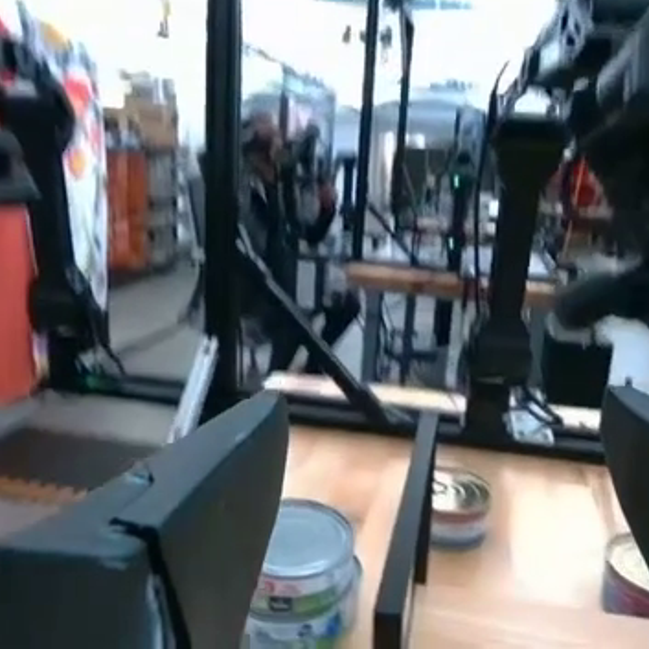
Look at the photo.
How far is the can at pixel column 306, row 574 displaced vertically from the end effector's aim, in the end effector frame?
(A) 22.8 centimeters up
(B) 22.8 centimeters down
B
How far is the tin at pixel column 633, row 600 displaced vertically from the end effector's aim, in the end effector frame?
(A) 31.4 centimeters down
(B) 31.4 centimeters up
A
What's the depth of the can at pixel column 306, row 574 in this frame?
(A) 19.8 centimeters
(B) 37.8 centimeters
(C) 72.0 centimeters
(D) 10.4 centimeters
B
Along the approach direction, how far must the gripper still advance to reach the tin at pixel column 633, row 600?
(A) 4.3 centimeters
(B) 14.4 centimeters
(C) 26.4 centimeters
(D) 7.9 centimeters
C
Which direction, left or right, aligns the end effector with the tin at pixel column 633, row 600?
(A) left
(B) right
B
I need to center on the can at pixel column 306, row 574. Shift left or right?
(A) left
(B) right
A
